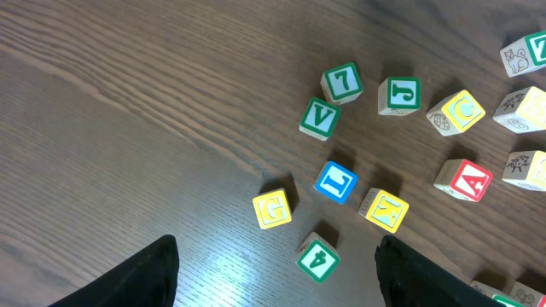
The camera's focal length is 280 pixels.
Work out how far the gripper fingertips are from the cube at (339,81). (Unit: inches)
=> approx. 7.9in
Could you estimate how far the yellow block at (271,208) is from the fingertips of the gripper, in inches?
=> approx. 6.3in
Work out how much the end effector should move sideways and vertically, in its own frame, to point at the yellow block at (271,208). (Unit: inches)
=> 0.1in left and 3.4in down
